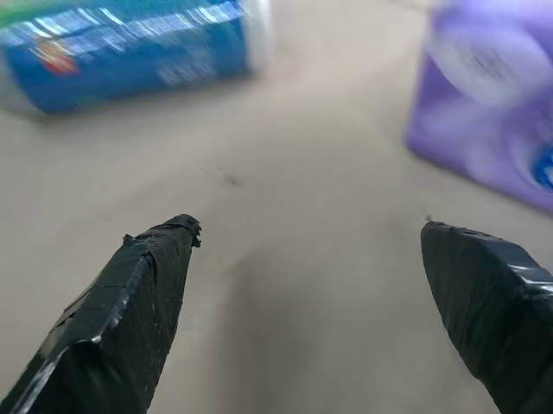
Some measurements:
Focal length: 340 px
How far into the scene is the spot at pixel <483, 24>, counting from the camera? Answer in a sentence.
Answer: Looking through the camera, the spot at pixel <483, 24> is about 9.9 centimeters away.
Which one is closer to the lens, the spot at pixel <516, 65> or the spot at pixel <37, 119>, in this image? Answer in a sentence.
Answer: In the comparison between the spot at pixel <516, 65> and the spot at pixel <37, 119>, the closer to the camera is the spot at pixel <516, 65>.
What's the length of the vector from the spot at pixel <498, 97> to the spot at pixel <483, 24>? Answer in a sentence.
Answer: From the spot at pixel <498, 97> to the spot at pixel <483, 24> it is 2.3 centimeters.
which is deeper the spot at pixel <445, 25> or the spot at pixel <485, 279>
Answer in a sentence.
Answer: When the spot at pixel <445, 25> and the spot at pixel <485, 279> are compared by camera distance, the farther is the spot at pixel <445, 25>.
